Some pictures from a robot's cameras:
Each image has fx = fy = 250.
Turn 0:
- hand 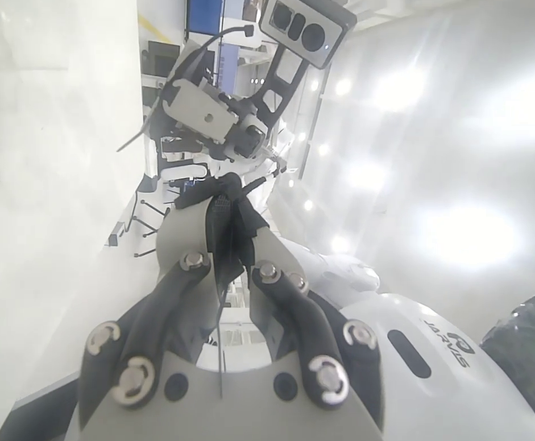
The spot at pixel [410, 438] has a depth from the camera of 341 mm.
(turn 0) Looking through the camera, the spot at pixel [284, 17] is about 190 mm away.
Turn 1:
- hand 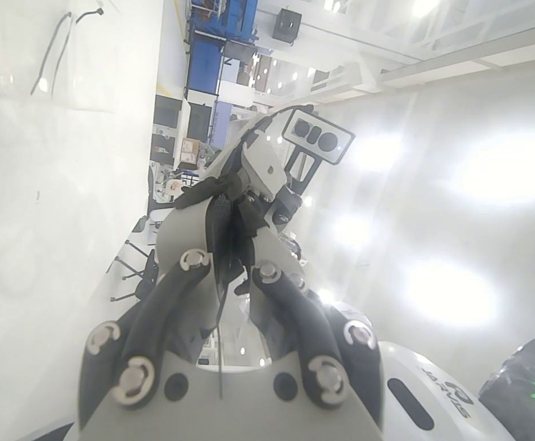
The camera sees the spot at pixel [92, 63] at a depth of 266 mm.
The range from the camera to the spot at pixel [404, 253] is 4451 mm.
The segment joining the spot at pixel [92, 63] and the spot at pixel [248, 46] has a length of 5921 mm.
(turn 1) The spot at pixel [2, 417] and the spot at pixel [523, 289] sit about 4507 mm from each other.
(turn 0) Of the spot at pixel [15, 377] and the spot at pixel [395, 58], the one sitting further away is the spot at pixel [395, 58].
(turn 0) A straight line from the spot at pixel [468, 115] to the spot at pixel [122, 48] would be 4609 mm long.
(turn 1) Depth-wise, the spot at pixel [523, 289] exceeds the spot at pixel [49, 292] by 3124 mm.
